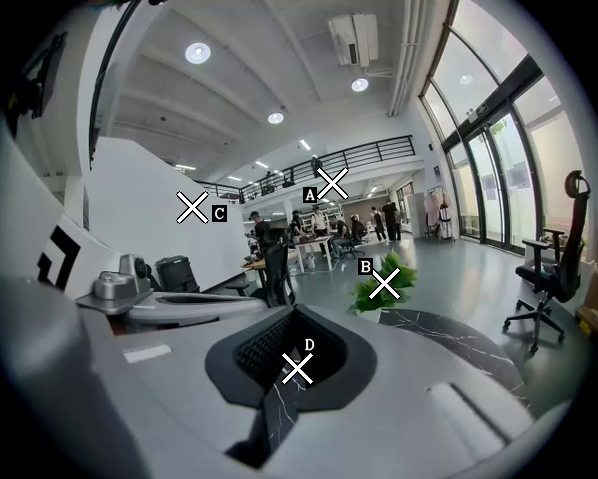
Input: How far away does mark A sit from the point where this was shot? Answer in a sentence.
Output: The depth of mark A is 472 centimeters.
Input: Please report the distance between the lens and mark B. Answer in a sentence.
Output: The z-distance from the camera to mark B is 41 centimeters.
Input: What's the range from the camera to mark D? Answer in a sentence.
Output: Relative to the camera, mark D sits at a depth of 35 centimeters.
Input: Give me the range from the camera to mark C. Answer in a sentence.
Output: Mark C has a depth from the camera of 274 centimeters.
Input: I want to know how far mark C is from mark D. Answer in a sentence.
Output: Between mark C and mark D, the distance is 359 centimeters.
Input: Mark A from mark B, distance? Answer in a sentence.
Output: Measured point to point, mark A and mark B are 484 centimeters apart.
